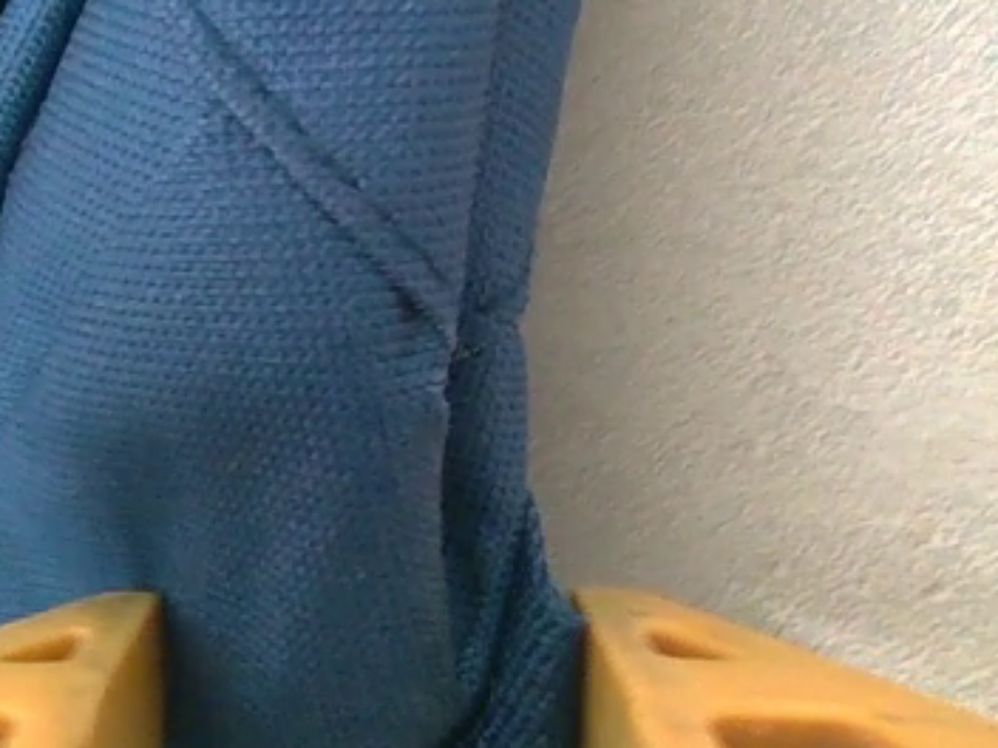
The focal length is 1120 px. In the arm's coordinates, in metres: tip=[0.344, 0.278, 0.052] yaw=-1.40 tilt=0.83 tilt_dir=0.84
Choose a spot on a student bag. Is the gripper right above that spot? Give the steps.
Student bag: at (168, 140)
Where the gripper would land: (367, 644)
Offset right in the image ~ 0.001 m
Offset up in the image ~ 0.038 m
Image right, in the arm's axes = (cos(yaw), sin(yaw)) = (cos(-1.40), sin(-1.40)) = (0.170, -0.985)
Image up, in the arm's axes = (-sin(yaw), cos(yaw)) = (0.985, 0.170)
Move = offset right * image right + offset up * image up = 0.001 * (0.170, -0.985) + 0.038 * (0.985, 0.170) = (0.038, 0.005) m
New position = tip + move = (0.344, 0.278) + (0.038, 0.005) = (0.382, 0.283) m
Length of the move = sqrt(0.038**2 + 0.005**2) = 0.038 m
Lined up (within 0.02 m)? 0.038 >= 0.02, so no
